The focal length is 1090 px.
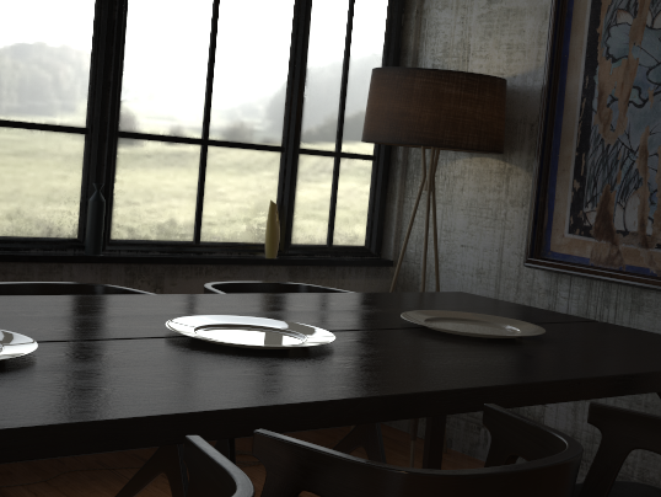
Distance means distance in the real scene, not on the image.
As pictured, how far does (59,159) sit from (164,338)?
2282 mm

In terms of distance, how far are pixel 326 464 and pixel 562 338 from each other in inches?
77.1

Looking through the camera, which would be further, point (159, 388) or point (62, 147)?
point (62, 147)

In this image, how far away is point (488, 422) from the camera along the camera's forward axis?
278 centimetres

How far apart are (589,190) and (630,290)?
1.76ft

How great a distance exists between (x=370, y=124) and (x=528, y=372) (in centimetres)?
261

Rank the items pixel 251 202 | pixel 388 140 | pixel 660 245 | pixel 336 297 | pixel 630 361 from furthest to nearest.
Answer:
pixel 251 202 > pixel 388 140 > pixel 660 245 > pixel 336 297 > pixel 630 361

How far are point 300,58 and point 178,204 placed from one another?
3.57 ft

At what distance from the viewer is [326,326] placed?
3.73 m

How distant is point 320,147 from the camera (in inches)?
245

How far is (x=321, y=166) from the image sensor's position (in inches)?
246

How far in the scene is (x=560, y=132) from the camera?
555 cm

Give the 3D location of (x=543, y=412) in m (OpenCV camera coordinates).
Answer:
(1.11, 0.85, 5.68)

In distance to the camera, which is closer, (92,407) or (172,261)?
(92,407)

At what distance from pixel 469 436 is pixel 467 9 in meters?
2.39

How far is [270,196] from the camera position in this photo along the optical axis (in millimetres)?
6046

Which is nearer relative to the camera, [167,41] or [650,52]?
[650,52]

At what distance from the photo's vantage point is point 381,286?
256 inches

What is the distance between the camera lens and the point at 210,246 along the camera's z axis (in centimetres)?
582

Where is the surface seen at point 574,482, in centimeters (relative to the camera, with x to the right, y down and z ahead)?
(53, 51, 240)

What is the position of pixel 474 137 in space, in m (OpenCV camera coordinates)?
(0.72, -0.55, 5.44)

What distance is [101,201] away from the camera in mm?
5242

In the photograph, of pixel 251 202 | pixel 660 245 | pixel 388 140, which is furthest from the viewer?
pixel 251 202
